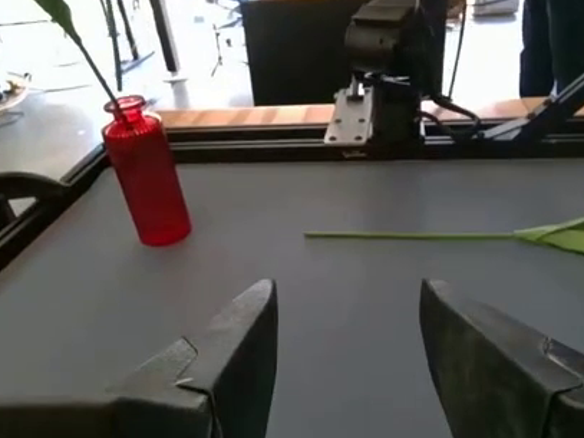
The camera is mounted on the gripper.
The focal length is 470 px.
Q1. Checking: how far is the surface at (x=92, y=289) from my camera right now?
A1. around 40.2 cm

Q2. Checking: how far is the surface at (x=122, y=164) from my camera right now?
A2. around 40.3 cm

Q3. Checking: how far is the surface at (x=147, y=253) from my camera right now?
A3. around 43.6 cm

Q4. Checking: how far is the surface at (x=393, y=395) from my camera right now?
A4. around 28.0 cm

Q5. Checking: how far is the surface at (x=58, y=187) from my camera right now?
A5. around 51.3 cm

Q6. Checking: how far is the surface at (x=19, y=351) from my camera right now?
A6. around 34.9 cm

